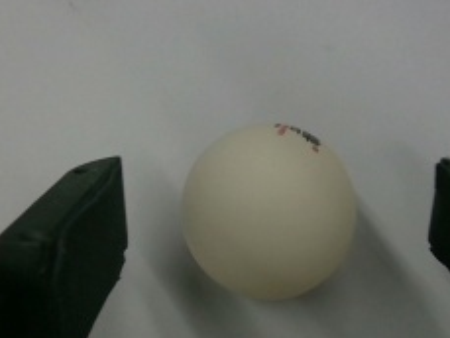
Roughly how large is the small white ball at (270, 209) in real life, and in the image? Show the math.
Physical size ≈ 3.8 cm
Edges: (270, 124), (270, 299)
Size in pixels = 299 − 124 = 175 px
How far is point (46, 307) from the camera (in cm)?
6.1
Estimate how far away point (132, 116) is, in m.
0.13
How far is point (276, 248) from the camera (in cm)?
8.4
